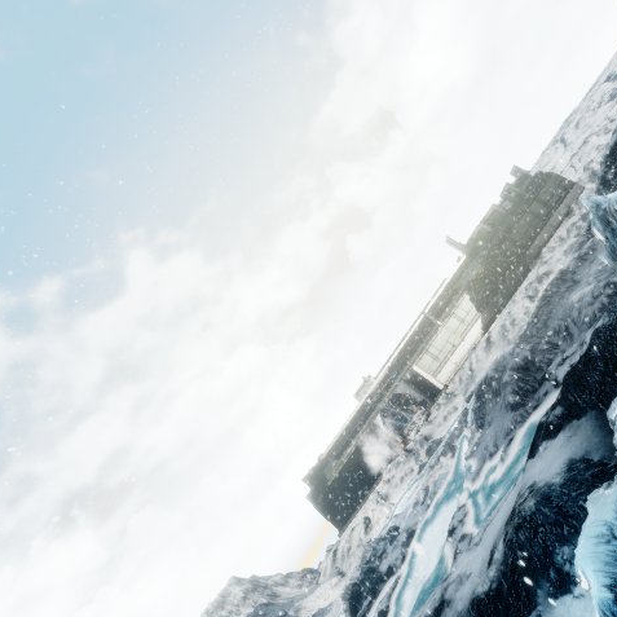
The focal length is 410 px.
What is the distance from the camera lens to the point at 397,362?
1420 inches

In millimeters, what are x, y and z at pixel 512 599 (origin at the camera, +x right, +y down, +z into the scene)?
(3919, 5477, 8590)

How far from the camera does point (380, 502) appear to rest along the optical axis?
28603 millimetres

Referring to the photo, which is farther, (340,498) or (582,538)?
(340,498)

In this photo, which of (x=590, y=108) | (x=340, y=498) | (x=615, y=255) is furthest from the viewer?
(x=590, y=108)

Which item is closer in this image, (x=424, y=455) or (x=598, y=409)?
(x=598, y=409)

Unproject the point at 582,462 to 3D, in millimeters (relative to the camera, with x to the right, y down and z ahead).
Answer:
(5612, 3062, 8894)

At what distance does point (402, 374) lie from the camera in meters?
34.2

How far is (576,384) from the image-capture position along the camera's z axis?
10.5 metres

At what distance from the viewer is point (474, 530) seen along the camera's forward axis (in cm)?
1335

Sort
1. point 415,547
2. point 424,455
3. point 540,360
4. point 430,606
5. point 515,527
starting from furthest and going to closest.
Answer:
point 424,455 → point 415,547 → point 540,360 → point 430,606 → point 515,527

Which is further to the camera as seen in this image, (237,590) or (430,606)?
(237,590)

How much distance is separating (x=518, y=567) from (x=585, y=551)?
2822mm

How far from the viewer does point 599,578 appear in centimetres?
596

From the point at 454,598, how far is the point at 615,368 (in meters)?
6.69

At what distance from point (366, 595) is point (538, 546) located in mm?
12763

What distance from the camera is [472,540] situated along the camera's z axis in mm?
12180

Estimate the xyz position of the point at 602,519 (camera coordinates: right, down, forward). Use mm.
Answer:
(4345, 3050, 6524)

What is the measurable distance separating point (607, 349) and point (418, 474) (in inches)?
750

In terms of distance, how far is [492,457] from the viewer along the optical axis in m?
15.7

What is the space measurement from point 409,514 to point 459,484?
16.6ft

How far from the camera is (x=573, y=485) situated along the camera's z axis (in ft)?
28.1

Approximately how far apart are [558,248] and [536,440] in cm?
2048
